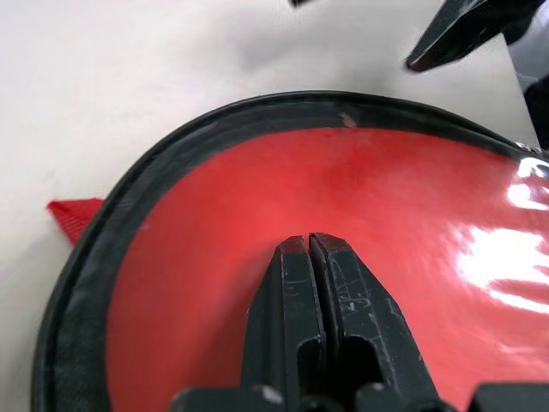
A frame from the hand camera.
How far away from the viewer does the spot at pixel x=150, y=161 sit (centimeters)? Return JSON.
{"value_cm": 11.5}
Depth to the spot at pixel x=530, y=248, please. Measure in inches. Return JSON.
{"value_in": 4.6}
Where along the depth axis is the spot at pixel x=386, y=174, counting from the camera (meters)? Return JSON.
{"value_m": 0.130}
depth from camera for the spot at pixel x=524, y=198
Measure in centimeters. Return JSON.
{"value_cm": 12.9}
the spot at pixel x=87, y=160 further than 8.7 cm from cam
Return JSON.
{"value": true}
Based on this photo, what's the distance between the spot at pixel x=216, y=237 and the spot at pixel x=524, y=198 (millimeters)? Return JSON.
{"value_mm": 118}
